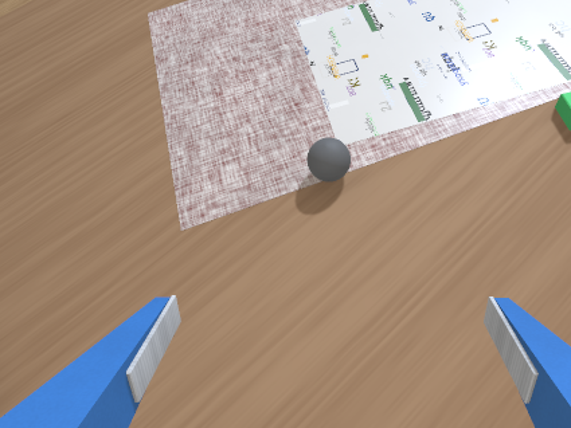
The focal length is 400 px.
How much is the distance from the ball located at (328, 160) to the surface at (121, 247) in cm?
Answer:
About 19.7 cm, straight-line.
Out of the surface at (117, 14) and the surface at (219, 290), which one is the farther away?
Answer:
The surface at (117, 14), it's more distant.
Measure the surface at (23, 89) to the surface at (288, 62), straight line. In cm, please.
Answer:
About 32.7 cm.
